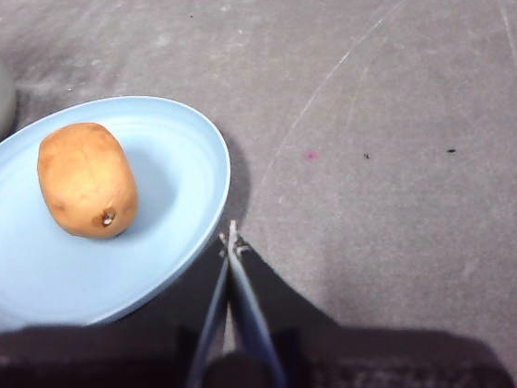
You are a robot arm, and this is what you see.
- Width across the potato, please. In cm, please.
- 5.1 cm
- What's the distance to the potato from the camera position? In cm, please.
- 23.2 cm
